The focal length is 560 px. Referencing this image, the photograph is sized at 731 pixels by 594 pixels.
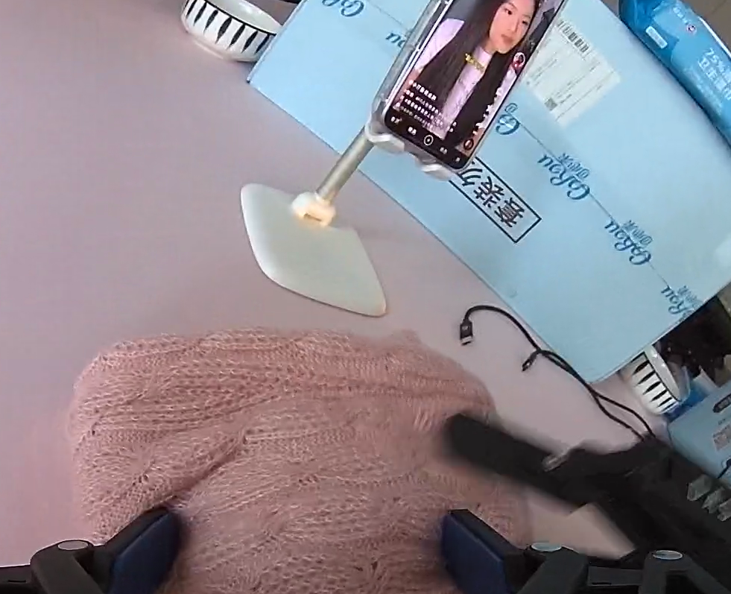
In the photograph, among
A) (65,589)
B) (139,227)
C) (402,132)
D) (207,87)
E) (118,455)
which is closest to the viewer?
(65,589)

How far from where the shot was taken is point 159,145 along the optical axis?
1.041 ft

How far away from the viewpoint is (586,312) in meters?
0.506

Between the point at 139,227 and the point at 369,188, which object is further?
the point at 369,188

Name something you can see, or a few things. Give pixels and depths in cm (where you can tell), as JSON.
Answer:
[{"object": "striped bowl", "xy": [228, 20], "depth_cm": 46.9}, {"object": "phone", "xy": [467, 33], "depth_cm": 27.8}, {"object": "white stand", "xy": [311, 250], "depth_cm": 33.7}, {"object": "pink cable-knit sweater", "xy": [280, 437]}, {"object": "long light-blue carton", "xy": [571, 168], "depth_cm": 45.8}, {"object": "blue wipes pack", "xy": [699, 71], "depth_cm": 36.5}]

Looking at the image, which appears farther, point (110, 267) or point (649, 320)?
point (649, 320)

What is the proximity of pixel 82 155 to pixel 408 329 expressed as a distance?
22.6 cm

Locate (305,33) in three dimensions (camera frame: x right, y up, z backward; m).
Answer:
(-0.048, 0.240, -0.461)

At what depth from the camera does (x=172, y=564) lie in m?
0.119

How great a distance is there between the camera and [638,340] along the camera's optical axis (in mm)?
501

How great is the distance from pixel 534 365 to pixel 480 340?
0.078 metres

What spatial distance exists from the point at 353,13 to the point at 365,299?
27.3 cm

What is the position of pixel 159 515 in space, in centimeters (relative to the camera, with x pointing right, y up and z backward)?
(-4.9, -5.1, -11.9)

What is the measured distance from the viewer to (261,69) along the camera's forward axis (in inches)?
19.03

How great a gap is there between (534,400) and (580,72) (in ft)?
0.909

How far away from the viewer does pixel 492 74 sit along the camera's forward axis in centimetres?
29.9

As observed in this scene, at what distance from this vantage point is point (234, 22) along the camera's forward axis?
1.540 ft

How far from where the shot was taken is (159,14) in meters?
0.478
